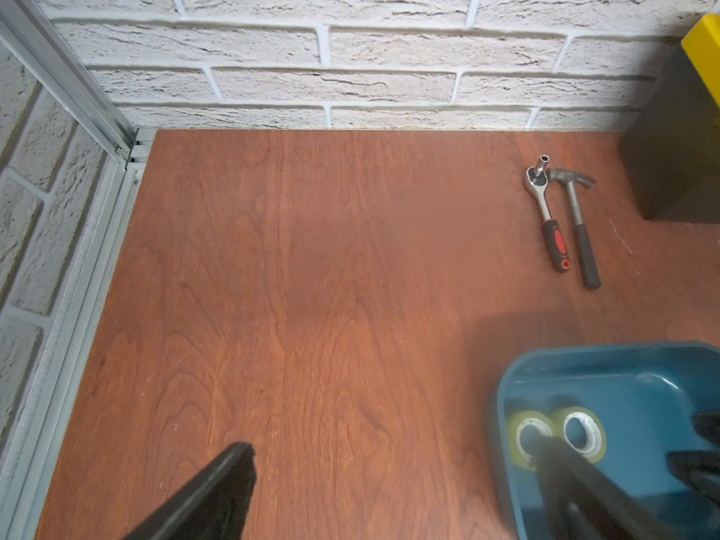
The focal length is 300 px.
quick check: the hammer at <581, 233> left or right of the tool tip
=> Right
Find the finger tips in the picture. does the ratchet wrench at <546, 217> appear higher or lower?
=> Higher
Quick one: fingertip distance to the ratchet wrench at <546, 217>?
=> ~0.377 m
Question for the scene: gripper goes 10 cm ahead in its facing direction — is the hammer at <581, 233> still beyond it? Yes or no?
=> Yes
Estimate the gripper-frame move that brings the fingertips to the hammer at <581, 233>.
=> 0.234 m to the right, 0.042 m down and 0.308 m forward
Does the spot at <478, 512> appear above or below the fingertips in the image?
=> Below
